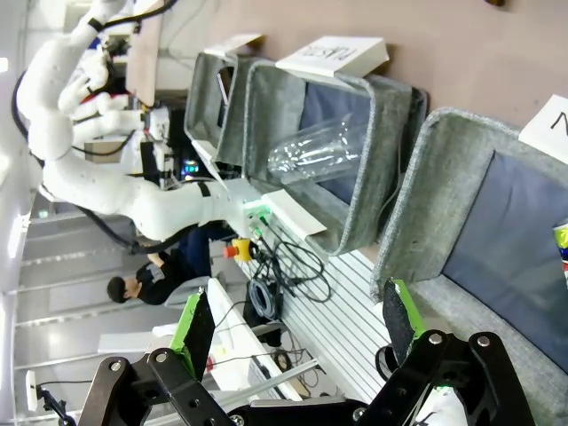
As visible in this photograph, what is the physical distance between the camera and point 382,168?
35.0cm

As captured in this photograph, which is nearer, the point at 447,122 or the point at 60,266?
the point at 447,122

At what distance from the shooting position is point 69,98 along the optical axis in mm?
1585

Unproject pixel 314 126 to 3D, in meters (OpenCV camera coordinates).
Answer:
(0.051, -0.154, 0.523)

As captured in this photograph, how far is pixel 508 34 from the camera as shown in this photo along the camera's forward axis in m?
0.243

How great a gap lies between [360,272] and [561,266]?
0.466m

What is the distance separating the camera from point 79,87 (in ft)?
5.205

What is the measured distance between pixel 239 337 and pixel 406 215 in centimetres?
86.8

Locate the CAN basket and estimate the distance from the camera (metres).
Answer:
(426, 177), 0.300 metres

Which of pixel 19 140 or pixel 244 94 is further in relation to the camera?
pixel 19 140

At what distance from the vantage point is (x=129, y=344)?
866mm

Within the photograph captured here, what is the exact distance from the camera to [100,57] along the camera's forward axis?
1.506 metres

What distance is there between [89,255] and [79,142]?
2.557 m

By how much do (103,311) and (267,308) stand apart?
2829mm

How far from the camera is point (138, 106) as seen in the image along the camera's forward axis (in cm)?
179.4

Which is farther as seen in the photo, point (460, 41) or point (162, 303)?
point (162, 303)

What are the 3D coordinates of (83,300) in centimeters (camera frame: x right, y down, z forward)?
(-219.5, 88.8, 301.2)

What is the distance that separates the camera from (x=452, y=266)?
0.355 meters
